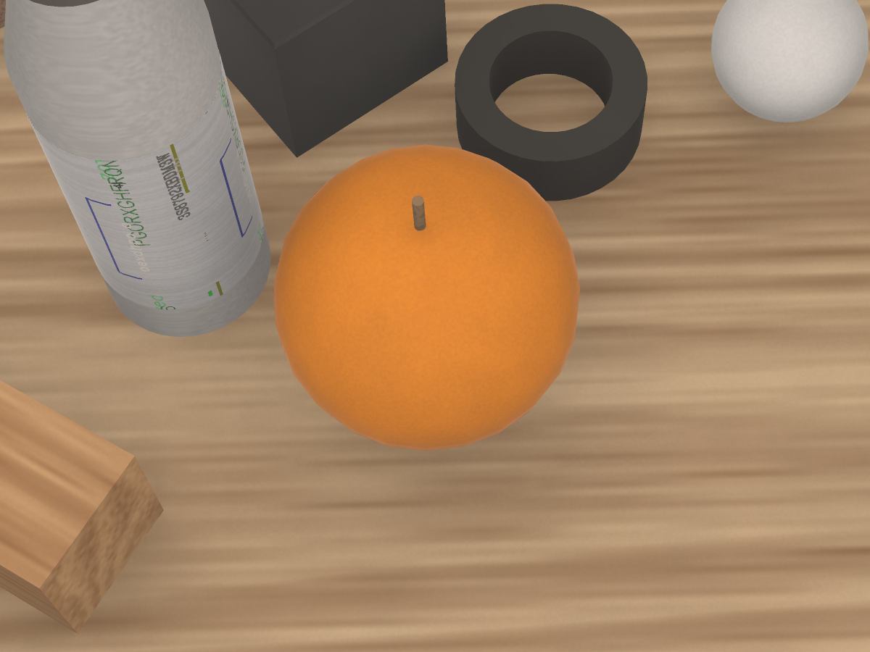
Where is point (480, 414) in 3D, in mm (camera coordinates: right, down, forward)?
(10, 19, 348)

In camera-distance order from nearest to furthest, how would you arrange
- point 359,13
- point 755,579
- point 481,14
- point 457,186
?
point 457,186
point 755,579
point 359,13
point 481,14

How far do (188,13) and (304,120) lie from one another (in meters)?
0.10

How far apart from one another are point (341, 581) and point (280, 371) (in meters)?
0.06

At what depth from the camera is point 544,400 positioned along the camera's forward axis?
391 mm

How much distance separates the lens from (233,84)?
0.44 meters

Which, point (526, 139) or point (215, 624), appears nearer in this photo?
point (215, 624)

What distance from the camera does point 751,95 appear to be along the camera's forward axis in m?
0.40

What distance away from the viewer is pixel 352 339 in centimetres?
33.9

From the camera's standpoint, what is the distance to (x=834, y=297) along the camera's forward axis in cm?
40.1

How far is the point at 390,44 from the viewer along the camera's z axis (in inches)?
16.28

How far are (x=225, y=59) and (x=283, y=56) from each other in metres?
0.05

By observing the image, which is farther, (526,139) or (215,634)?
(526,139)

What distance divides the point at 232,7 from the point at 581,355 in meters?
0.12

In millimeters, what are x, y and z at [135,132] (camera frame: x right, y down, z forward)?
(-61, -39, 323)

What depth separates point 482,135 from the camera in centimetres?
40.4

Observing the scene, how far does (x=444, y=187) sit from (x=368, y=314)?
3.3 centimetres

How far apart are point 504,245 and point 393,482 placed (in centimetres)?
7.3

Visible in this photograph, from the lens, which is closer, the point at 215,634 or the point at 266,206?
the point at 215,634

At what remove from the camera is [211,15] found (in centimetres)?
41.4

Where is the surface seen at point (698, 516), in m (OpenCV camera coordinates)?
(0.062, 0.045, 0.376)

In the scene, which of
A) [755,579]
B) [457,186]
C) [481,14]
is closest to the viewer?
[457,186]

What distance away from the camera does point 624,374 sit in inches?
15.48
